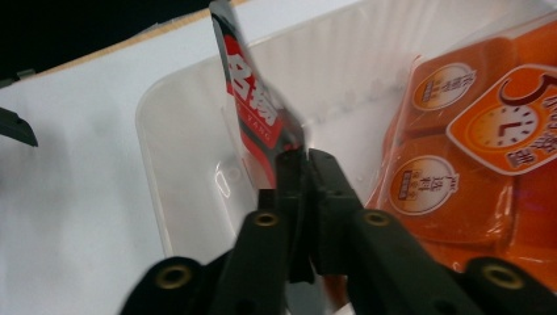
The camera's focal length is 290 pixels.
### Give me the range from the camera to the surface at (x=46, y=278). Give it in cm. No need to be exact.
roughly 21 cm

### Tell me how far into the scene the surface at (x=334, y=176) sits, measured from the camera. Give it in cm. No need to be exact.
roughly 9 cm

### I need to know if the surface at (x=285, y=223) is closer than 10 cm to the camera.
yes

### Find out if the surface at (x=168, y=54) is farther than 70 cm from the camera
no

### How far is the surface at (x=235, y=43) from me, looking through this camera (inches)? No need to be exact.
roughly 4 in

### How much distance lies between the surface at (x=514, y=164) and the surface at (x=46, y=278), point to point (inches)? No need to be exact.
roughly 12 in

